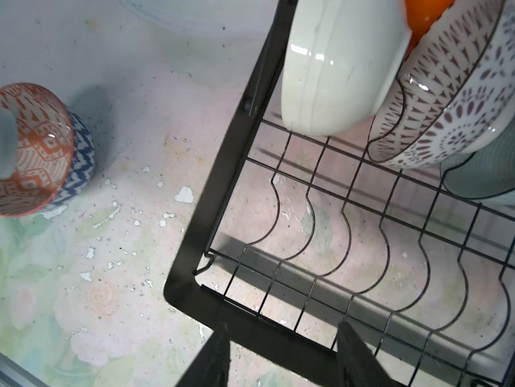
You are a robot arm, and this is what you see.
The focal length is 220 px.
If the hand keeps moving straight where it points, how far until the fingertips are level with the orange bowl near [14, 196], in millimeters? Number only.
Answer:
142
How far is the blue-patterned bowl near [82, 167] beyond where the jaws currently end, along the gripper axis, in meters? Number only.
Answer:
0.143
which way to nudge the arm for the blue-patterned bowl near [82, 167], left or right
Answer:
left
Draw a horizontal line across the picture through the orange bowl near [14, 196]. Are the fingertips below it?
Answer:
yes
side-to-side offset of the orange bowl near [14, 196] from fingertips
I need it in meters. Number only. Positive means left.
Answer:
0.272
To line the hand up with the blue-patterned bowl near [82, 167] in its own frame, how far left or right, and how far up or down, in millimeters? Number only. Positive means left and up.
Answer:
[191, 22]
